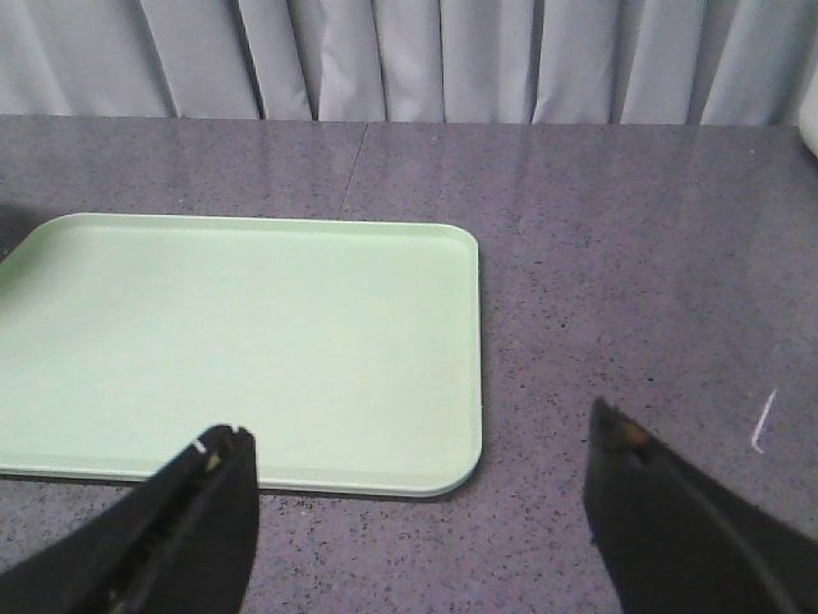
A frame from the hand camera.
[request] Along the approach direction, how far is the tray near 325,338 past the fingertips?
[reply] Still 30.1 centimeters.
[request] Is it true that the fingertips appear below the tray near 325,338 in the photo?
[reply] Yes.
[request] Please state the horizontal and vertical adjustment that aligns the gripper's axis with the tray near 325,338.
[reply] Go 6.1 centimeters to the left and 11.3 centimeters down.
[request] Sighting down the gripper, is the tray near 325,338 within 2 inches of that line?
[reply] No
